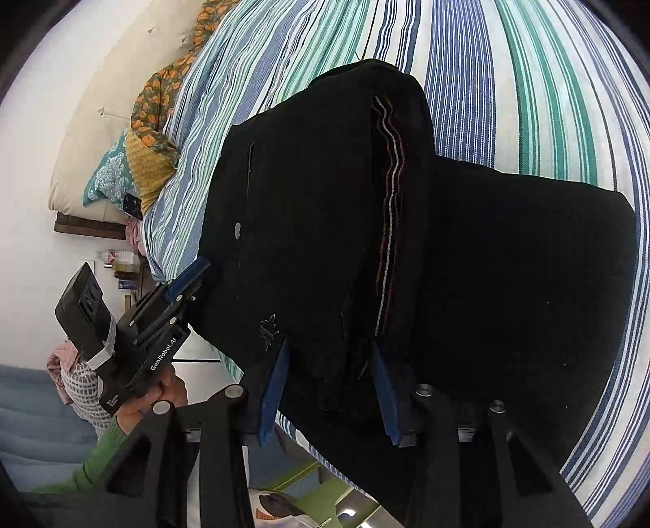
closer to camera (pixel x=512, y=169 vs pixel x=538, y=343): Pixel x=538, y=343.
pixel x=504, y=320 to pixel x=512, y=169 dist: 0.082 metres.
nearer to lens (pixel x=504, y=320 / pixel x=199, y=105): Pixel x=504, y=320.
sensor-to-pixel x=375, y=483 distance: 0.106 metres.
est. distance pixel x=261, y=399 to pixel x=199, y=105: 0.736 metres.
